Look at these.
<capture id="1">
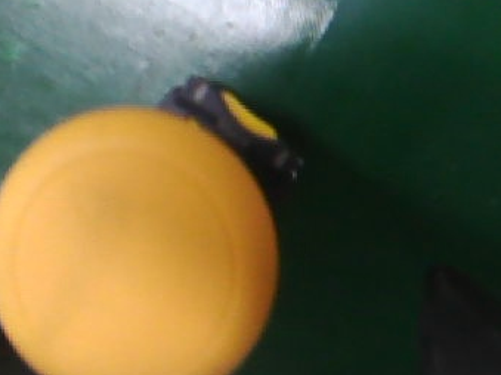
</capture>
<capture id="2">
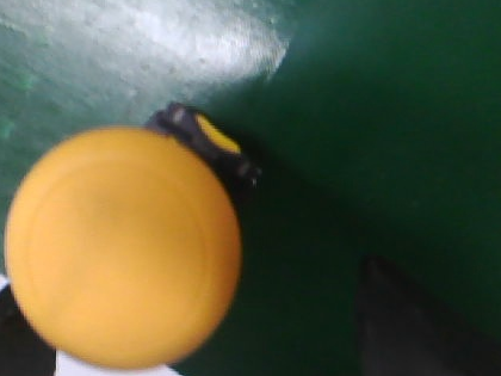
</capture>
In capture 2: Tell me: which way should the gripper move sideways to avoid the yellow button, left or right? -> right
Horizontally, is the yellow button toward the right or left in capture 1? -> left
